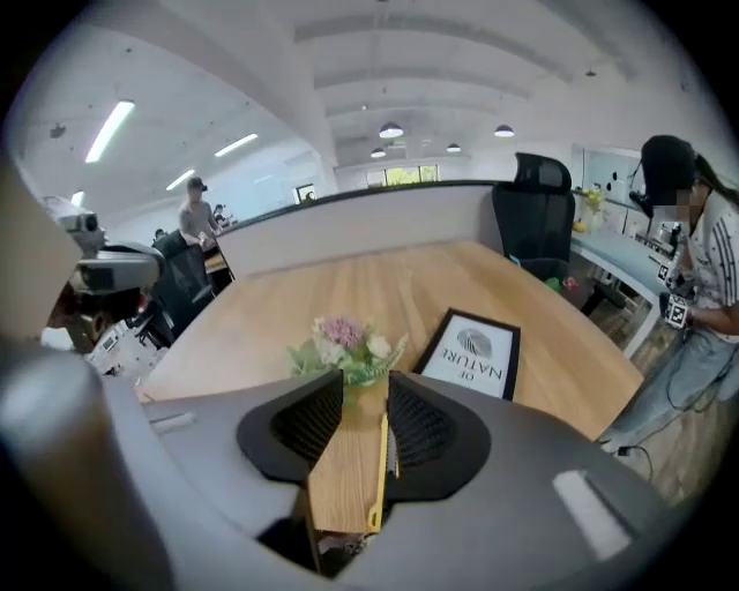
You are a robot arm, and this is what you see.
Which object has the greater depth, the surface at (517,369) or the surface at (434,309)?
the surface at (434,309)
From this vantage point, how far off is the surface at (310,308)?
19.1 inches
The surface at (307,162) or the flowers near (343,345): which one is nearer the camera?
the flowers near (343,345)
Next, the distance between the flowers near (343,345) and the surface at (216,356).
15.0 inches
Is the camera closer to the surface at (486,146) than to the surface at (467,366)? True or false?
false
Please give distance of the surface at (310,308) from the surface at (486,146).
305.1 inches
